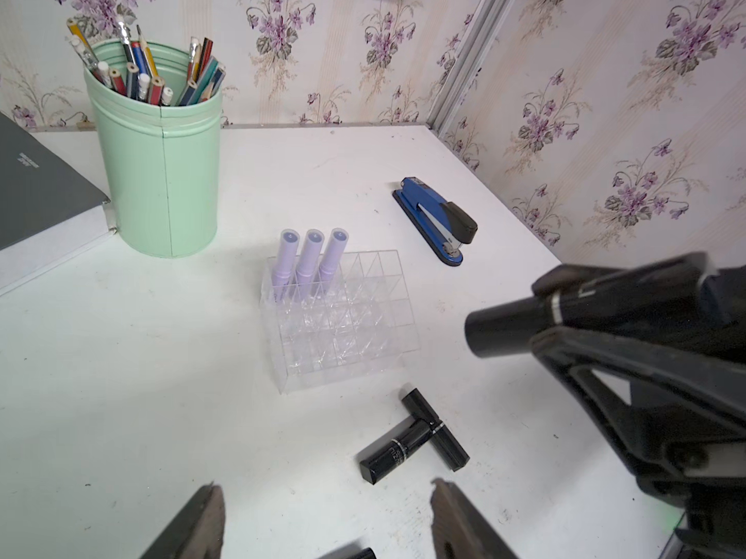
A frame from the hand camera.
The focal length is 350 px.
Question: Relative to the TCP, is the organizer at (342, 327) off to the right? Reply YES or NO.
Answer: YES

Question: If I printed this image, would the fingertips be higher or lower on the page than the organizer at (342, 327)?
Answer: lower

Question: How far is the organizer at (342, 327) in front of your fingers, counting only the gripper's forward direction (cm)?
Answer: around 27.3 cm

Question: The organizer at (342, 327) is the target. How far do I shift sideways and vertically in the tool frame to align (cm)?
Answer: 1.3 cm right, then 11.1 cm down

